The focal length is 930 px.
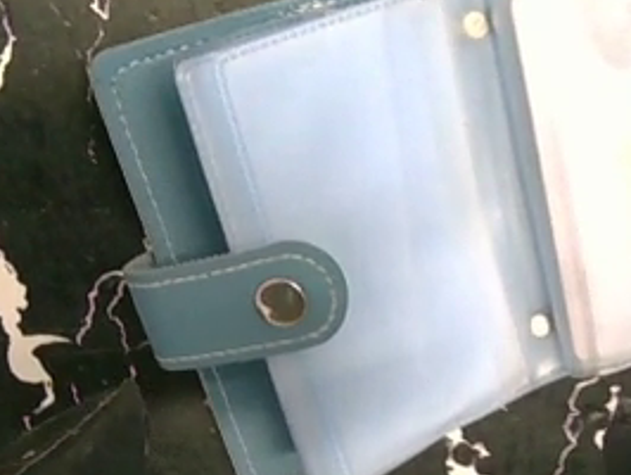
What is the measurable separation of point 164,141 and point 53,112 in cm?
3.0

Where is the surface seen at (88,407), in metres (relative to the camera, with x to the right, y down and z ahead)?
(-0.034, 0.026, 0.141)

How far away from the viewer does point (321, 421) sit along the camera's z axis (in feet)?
0.627

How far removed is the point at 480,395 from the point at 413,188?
5.2 centimetres

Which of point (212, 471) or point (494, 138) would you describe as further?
point (212, 471)

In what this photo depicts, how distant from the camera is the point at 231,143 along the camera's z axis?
0.171 metres

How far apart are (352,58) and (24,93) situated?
2.58 inches

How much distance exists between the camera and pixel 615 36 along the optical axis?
0.638 ft

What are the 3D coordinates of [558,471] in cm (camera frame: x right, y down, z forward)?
(6.3, 6.0, 23.4)

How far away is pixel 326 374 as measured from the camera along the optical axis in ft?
0.621

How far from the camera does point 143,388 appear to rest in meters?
0.210

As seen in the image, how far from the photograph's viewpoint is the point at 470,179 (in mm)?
197

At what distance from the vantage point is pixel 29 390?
206mm

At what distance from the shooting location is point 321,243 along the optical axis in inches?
7.21

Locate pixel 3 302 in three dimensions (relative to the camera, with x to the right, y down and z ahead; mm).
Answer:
(-65, 14, 200)

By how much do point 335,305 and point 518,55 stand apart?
0.064 meters

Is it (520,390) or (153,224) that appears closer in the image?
(153,224)

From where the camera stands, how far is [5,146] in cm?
19.3

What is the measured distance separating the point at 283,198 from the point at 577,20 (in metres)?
0.073

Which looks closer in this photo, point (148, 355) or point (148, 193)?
point (148, 193)

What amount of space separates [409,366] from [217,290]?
0.159 ft
